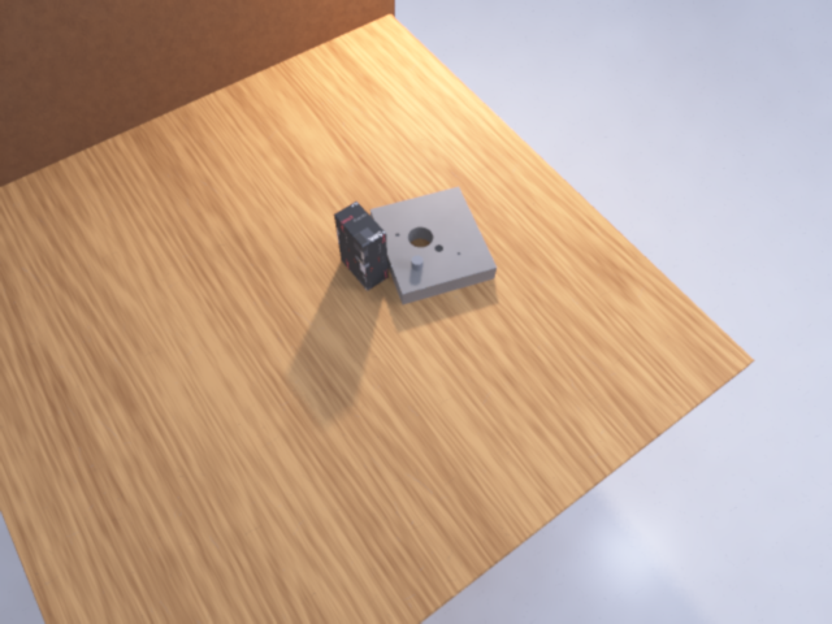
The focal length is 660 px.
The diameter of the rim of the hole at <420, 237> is 43 millimetres.
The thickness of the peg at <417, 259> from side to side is 19 millimetres.
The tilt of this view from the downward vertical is 29°.
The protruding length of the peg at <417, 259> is 18 millimetres.
